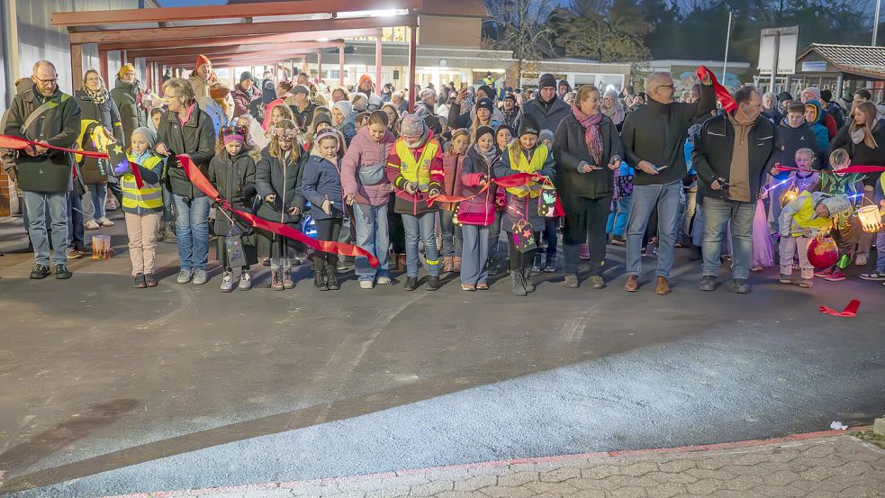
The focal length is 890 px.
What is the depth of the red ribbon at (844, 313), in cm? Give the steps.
Edge pixels: (819, 311), (860, 302)
Actual span ≈ 39.9 cm
Span in pixels = √((860 - 819)² + (311 - 302)²) = 42 px
Depth = focal length · actual span / span in pixels = 890 · 39.9 / 42 = 845.5 cm
